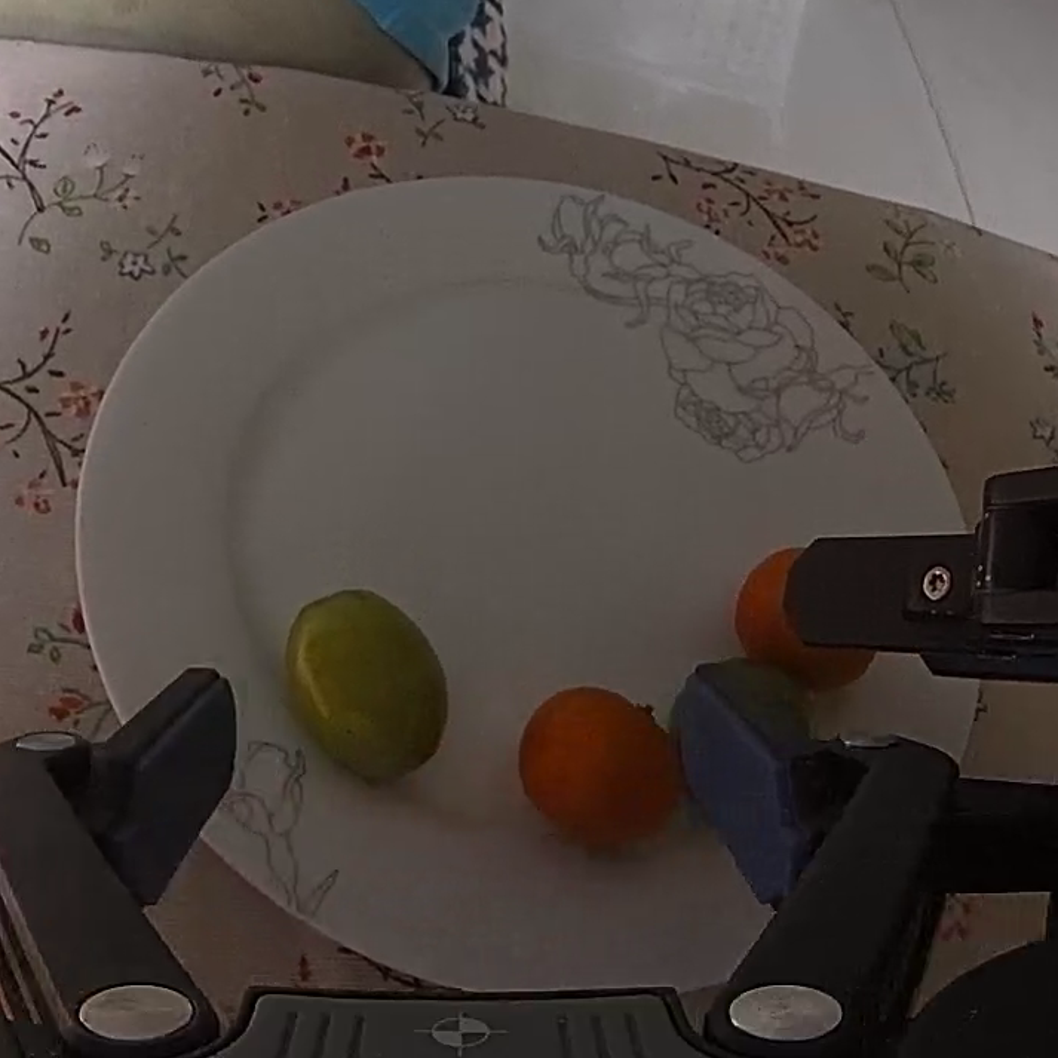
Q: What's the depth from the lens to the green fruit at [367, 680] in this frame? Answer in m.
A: 0.196 m.
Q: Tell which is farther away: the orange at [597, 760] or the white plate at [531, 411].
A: The white plate.
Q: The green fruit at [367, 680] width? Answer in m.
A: 0.028 m.
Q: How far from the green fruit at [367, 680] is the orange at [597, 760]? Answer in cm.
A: 4.4 cm.
